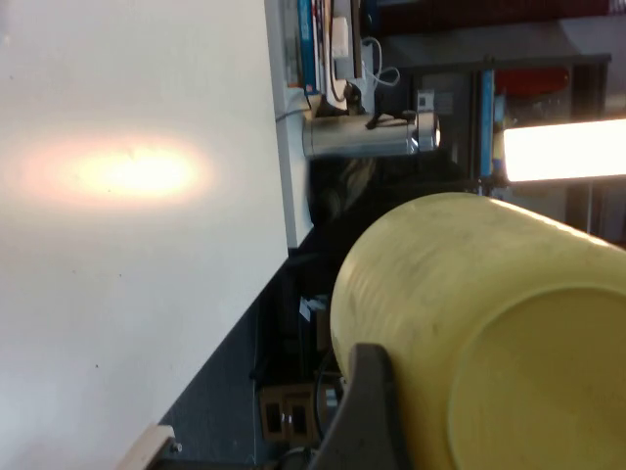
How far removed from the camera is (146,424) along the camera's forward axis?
0.495 meters

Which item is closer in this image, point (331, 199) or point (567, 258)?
point (567, 258)

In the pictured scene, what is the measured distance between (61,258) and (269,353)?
320.3 cm

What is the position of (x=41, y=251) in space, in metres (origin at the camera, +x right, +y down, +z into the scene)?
(-0.173, 0.005, 0.383)

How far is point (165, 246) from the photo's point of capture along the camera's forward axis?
1.781ft

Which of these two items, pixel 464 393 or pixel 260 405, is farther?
pixel 260 405

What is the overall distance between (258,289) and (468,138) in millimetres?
1962

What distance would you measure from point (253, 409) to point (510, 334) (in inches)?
132.00

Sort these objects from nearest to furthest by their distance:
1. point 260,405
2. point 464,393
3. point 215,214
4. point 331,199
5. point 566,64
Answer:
1. point 464,393
2. point 215,214
3. point 331,199
4. point 566,64
5. point 260,405

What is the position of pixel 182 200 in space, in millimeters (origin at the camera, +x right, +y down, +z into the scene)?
(-125, -42, 577)

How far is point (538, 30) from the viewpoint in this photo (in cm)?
261.9

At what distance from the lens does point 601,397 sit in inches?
3.85

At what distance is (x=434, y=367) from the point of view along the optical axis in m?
0.099

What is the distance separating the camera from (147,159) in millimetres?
514

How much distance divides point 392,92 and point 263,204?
1.873 meters

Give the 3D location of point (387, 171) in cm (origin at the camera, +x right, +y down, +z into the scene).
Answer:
(24.0, -21.9, 182.4)

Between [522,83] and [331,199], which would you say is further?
[522,83]

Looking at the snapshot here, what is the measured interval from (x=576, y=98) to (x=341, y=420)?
2756 millimetres

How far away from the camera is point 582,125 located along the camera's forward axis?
1.320m

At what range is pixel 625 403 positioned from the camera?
98 millimetres

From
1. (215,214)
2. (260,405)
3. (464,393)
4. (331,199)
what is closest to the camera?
(464,393)

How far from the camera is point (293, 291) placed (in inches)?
132.13

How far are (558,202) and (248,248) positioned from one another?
7.336ft
